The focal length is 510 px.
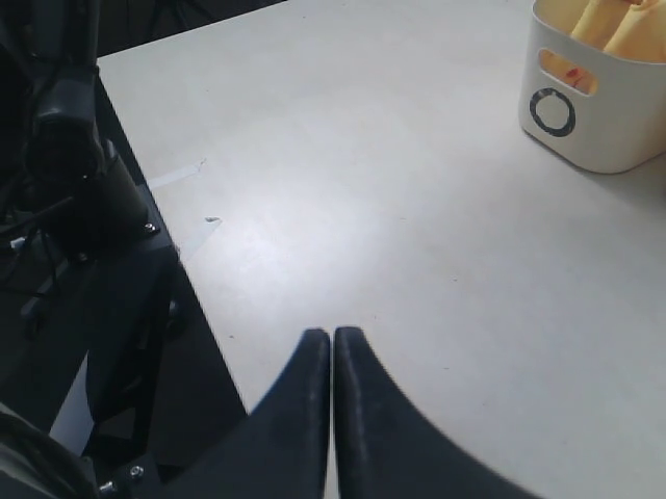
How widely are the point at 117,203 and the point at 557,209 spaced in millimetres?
450

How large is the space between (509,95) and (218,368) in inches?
20.03

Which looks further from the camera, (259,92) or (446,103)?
(259,92)

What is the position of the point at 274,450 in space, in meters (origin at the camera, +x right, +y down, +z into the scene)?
(-0.008, 0.030, 0.069)

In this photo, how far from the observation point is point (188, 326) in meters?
0.54

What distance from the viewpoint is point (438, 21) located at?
853mm

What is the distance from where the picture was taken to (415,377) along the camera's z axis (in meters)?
0.43

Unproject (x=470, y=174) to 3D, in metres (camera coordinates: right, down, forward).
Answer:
(0.162, -0.063, 0.595)

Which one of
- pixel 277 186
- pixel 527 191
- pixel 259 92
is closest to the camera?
pixel 527 191

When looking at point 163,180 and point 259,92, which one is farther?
point 259,92

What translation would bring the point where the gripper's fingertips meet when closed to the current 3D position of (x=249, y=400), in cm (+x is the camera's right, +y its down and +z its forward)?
(-6.8, 11.3, 31.2)

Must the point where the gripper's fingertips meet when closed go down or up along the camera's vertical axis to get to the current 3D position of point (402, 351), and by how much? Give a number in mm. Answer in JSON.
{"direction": "down", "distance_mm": 76}

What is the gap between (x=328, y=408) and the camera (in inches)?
3.83

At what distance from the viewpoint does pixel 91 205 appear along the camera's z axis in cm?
48.3

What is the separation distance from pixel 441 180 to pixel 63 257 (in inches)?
16.36

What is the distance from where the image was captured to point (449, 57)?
774 millimetres

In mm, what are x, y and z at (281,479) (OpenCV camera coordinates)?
(-6, 30, 62)

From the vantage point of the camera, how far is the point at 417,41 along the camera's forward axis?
2.678ft

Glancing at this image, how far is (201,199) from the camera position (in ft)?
1.99

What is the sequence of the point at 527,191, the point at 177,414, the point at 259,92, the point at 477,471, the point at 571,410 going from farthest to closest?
1. the point at 259,92
2. the point at 527,191
3. the point at 177,414
4. the point at 571,410
5. the point at 477,471

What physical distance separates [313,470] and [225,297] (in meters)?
0.45

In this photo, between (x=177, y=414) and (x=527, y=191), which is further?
(x=527, y=191)

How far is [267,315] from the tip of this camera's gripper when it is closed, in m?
0.38

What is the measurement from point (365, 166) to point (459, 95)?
0.625 feet

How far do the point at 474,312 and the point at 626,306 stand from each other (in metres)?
0.13

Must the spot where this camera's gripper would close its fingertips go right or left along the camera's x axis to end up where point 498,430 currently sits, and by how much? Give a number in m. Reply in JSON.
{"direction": "right", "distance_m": 0.129}

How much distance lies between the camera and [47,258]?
1.773 feet
